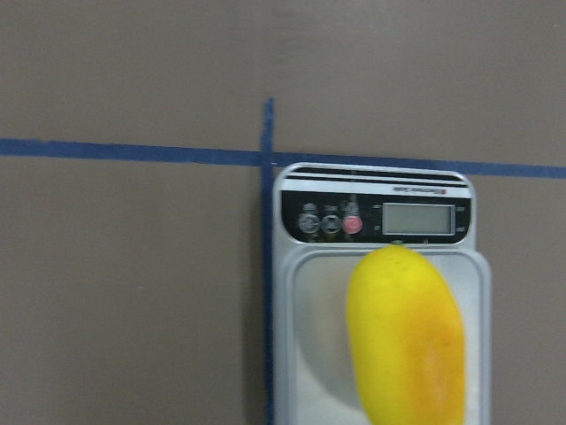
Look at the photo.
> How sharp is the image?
The image is somewhat blurry, with soft edges and little fine detail.
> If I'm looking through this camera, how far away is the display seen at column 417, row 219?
The depth of the display seen at column 417, row 219 is 28.6cm.
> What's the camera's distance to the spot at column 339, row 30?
In this image, the depth of the spot at column 339, row 30 is roughly 28.7cm.
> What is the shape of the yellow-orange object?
It is elongated with a rounded end.
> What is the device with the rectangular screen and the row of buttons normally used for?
Weighing things
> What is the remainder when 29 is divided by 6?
The remainder is 5.
